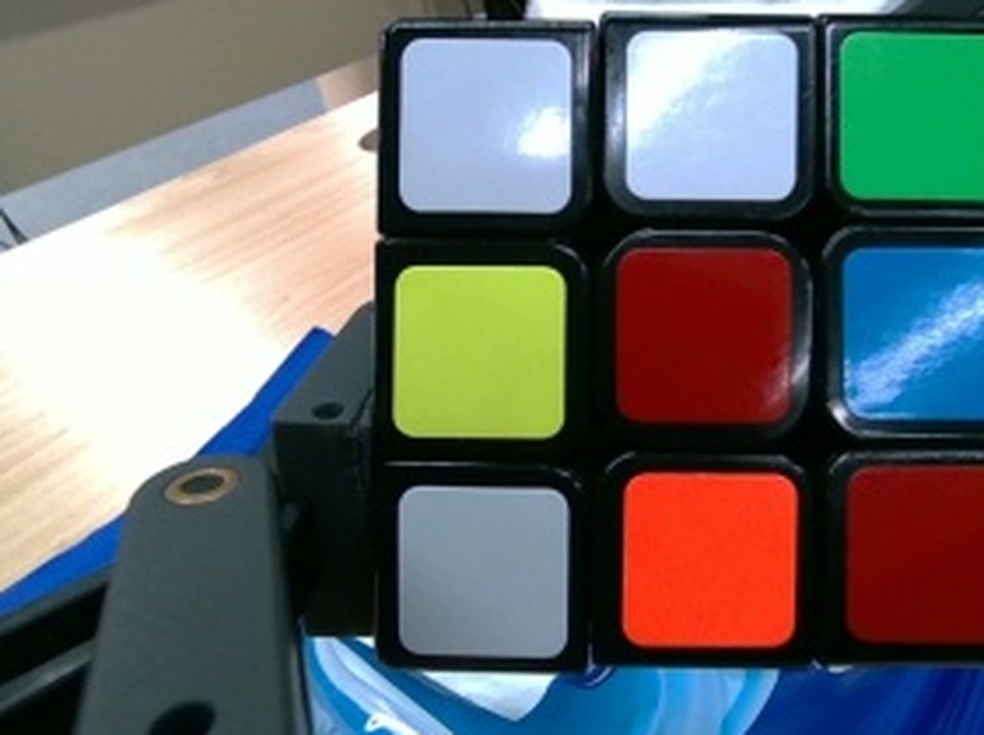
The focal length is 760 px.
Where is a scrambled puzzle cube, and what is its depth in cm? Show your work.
Pixel: (702, 299)
Endpoints: (697, 18), (703, 662)
Size in the image = √((703 − 697)² + (662 − 18)²) = 644 px
Physical size ≈ 6.2 cm
Depth = focal length × physical size / size in the image = 760 × 6.2 / 644 = 7.3 cm
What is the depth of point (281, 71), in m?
1.574
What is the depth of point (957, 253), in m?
0.072
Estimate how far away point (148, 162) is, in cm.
142.4
